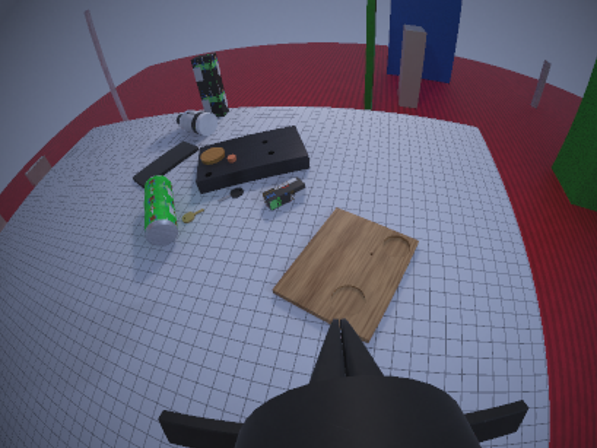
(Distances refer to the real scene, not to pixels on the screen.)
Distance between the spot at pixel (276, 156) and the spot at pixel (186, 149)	245 mm
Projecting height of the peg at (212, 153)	8 mm
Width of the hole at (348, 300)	41 mm
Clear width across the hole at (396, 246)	38 mm
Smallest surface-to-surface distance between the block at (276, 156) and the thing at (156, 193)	45 mm
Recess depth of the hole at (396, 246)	5 mm
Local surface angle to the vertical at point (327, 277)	90 degrees
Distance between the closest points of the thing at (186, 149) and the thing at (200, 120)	30 mm
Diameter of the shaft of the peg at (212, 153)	47 mm
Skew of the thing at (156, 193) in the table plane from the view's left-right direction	66 degrees
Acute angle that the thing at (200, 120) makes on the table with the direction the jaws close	31 degrees
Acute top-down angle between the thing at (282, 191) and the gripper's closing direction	36 degrees
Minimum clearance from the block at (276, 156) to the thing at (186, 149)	39 mm
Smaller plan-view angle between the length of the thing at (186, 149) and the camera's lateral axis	51 degrees
